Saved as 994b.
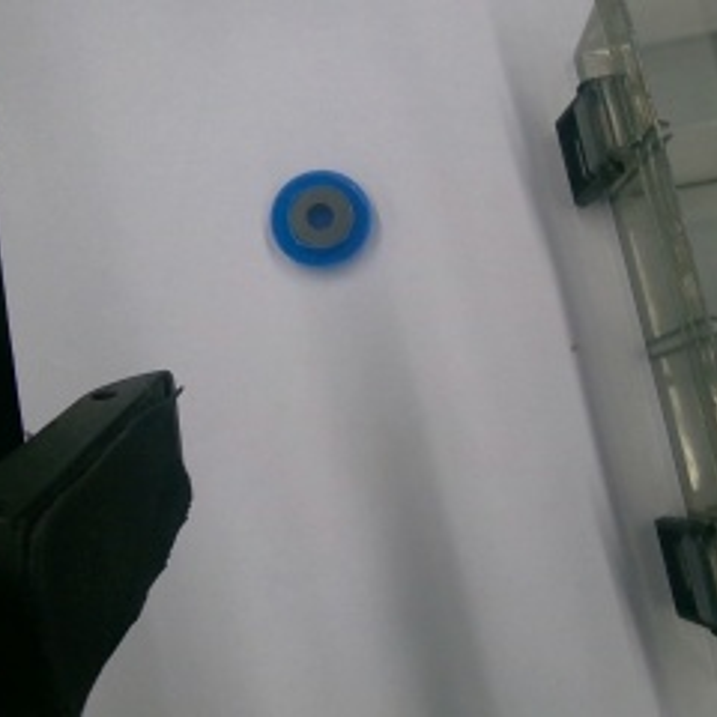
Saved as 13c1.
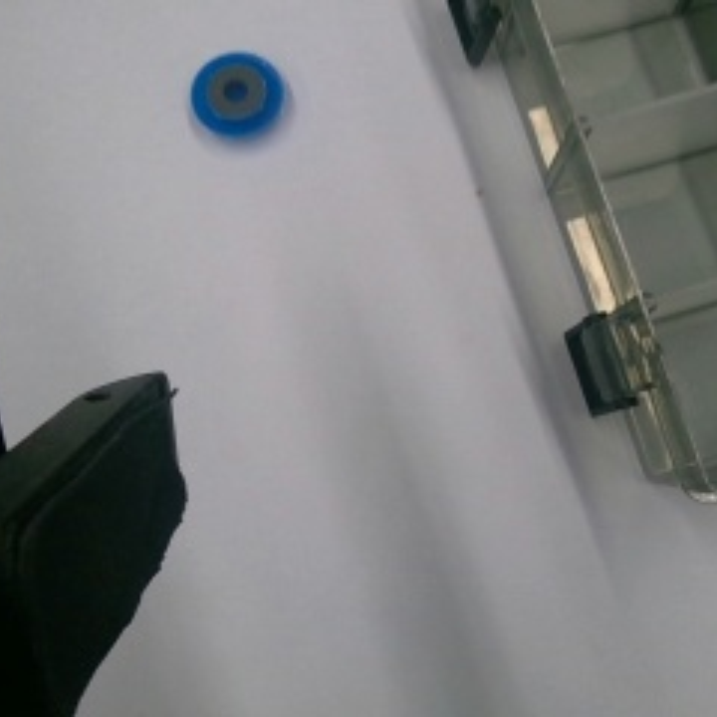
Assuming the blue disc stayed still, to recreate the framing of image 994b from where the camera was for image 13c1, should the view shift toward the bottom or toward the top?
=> toward the top
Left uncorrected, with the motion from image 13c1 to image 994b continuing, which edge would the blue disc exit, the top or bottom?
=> bottom
